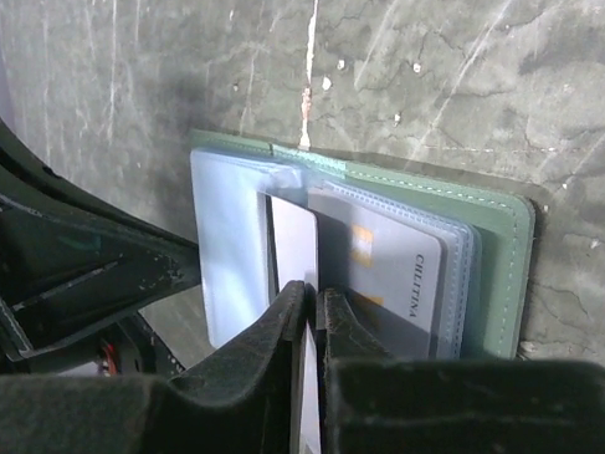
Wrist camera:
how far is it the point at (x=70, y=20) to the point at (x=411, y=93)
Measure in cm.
29.6
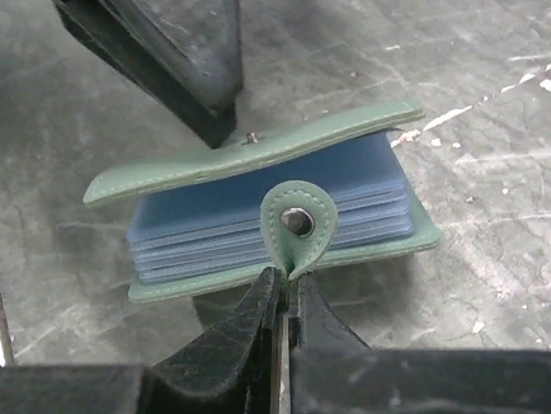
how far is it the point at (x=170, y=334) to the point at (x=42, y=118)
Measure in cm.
13.7
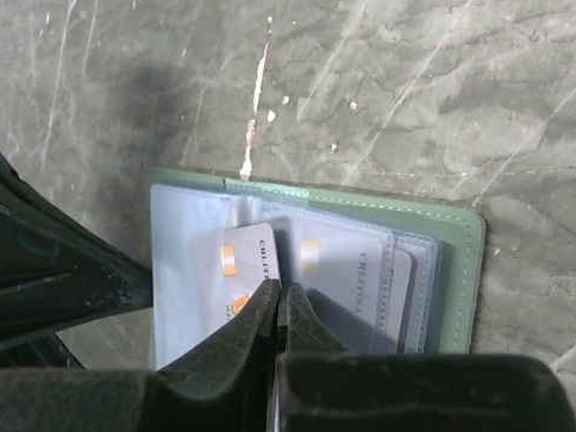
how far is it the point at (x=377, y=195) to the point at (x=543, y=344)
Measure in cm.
6.1
